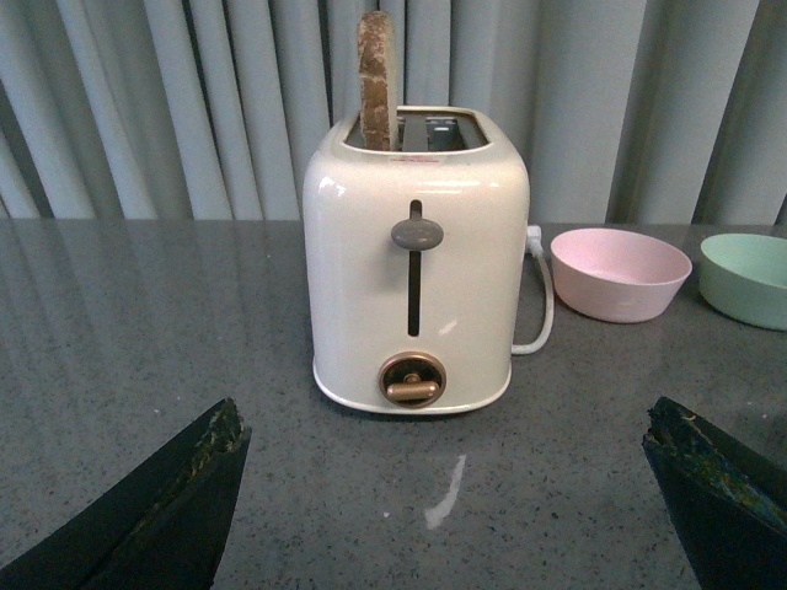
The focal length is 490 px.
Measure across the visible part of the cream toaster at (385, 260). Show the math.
Real size ~ 12.1 cm
Edge pixels: (306, 260), (522, 260)
Apparent size = 522 - 306 = 216 px
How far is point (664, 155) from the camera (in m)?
0.596
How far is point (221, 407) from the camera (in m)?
0.090
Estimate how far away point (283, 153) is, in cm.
60.7
